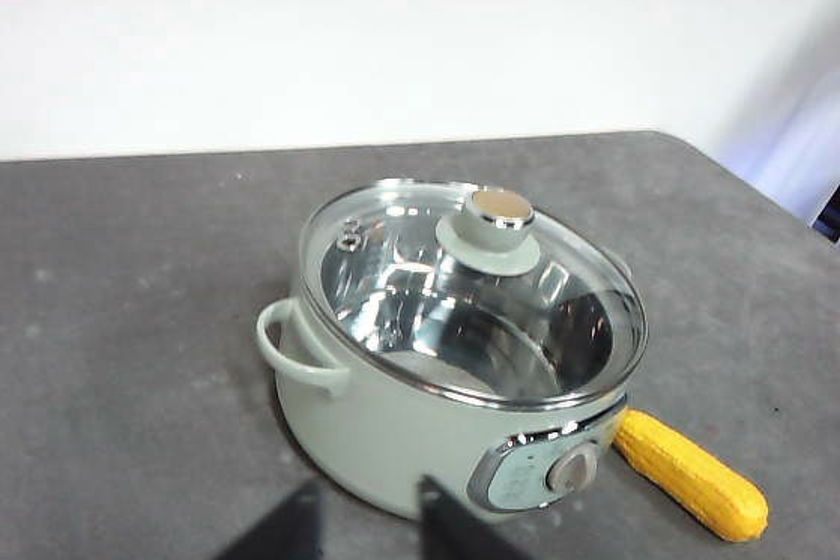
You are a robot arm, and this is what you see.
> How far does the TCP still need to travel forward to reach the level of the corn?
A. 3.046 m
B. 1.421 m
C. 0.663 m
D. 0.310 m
D. 0.310 m
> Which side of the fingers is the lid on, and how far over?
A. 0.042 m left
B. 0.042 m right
B. 0.042 m right
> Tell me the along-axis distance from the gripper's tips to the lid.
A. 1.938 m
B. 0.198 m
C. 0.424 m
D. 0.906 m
C. 0.424 m
